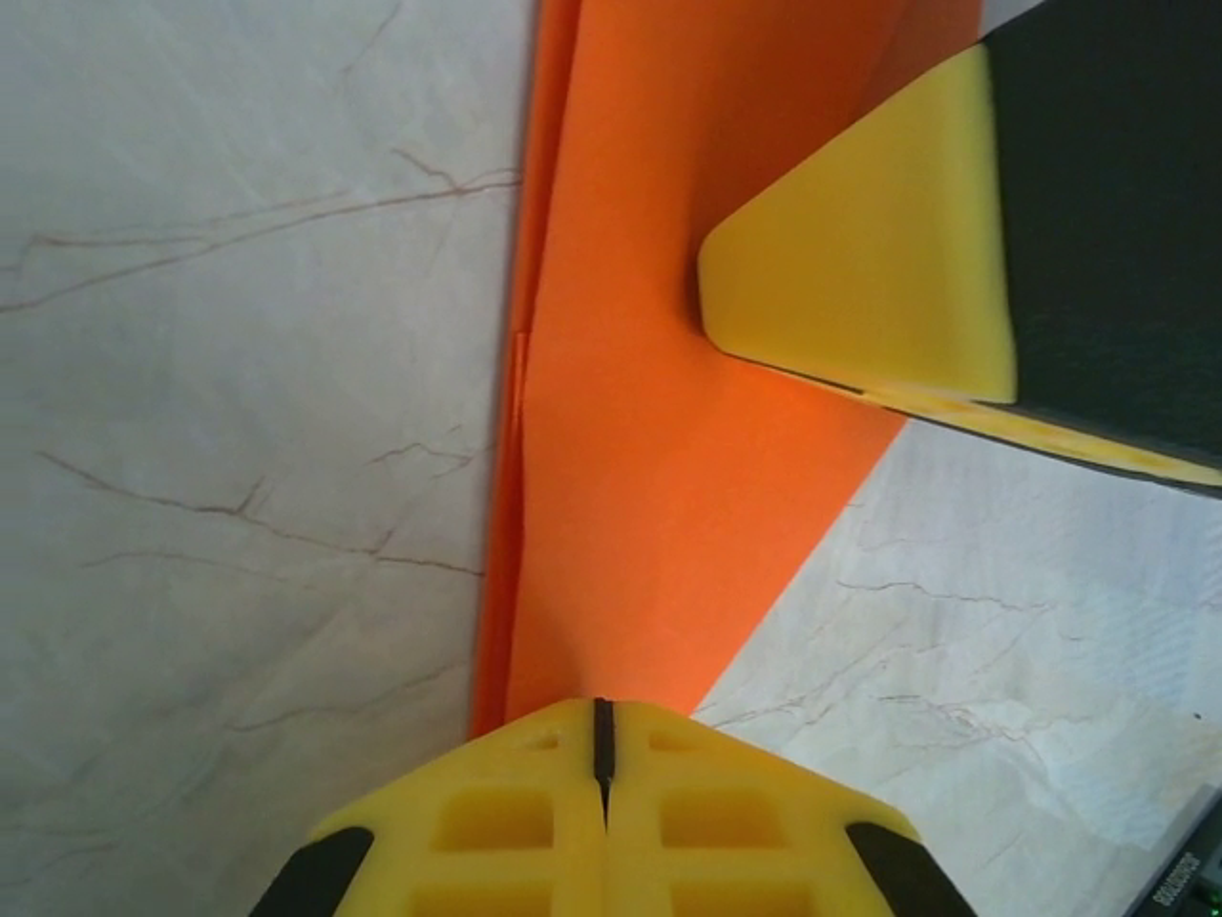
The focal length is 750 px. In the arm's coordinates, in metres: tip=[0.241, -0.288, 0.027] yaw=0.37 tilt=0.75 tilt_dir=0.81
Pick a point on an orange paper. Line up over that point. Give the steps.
Orange paper: at (684, 472)
Spot straight below the gripper: (564, 718)
Offset right in the picture ≈ 0.020 m
Offset up in the picture ≈ 0.031 m
Picture right, in the arm's axes = (cos(yaw), sin(yaw)) = (cos(0.37), sin(0.37)) = (0.932, 0.362)
Picture up, in the arm's axes = (-sin(yaw), cos(yaw)) = (-0.362, 0.932)
Move = offset right * picture right + offset up * picture up = 0.020 * (0.932, 0.362) + 0.031 * (-0.362, 0.932) = (0.007, 0.036) m
Goal = tip + move = (0.241, -0.288) + (0.007, 0.036) = (0.248, -0.252) m
Length of the move = sqrt(0.007^2 + 0.036^2) = 0.037 m
Lined up before moving (within 0.02 m)? 0.037 >= 0.02, so no
